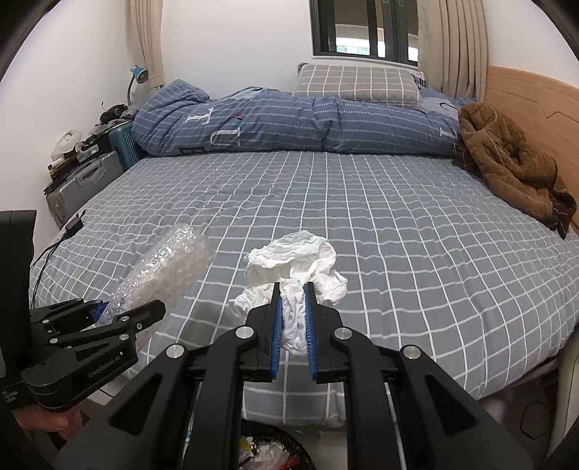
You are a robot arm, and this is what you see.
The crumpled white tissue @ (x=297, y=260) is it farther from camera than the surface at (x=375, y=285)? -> no
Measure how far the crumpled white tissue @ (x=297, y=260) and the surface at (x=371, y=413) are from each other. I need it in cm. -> about 9.6cm
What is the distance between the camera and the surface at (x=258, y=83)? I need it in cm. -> about 109.0cm
